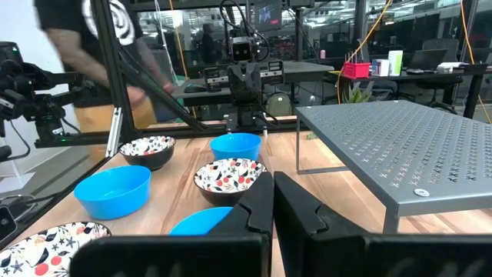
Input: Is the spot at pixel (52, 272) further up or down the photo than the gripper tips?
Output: The spot at pixel (52, 272) is further down in the photo.
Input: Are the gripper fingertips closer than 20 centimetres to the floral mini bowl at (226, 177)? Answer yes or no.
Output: No
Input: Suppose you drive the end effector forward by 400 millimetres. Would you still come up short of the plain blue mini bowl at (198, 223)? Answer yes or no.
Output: No
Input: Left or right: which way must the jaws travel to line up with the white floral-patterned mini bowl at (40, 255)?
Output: I'd say left.
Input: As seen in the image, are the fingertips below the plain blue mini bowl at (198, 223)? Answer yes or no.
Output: No.
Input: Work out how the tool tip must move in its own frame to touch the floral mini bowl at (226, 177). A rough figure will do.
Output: It's 6 centimetres left, 17 centimetres down and 31 centimetres forward.
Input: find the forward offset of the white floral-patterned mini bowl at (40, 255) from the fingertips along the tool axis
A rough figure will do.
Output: 12 centimetres or so.
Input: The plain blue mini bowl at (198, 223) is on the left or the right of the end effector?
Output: Left, judging by the image.
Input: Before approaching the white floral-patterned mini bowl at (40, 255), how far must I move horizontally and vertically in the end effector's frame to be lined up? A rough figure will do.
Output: Move 25 centimetres left and 17 centimetres down.
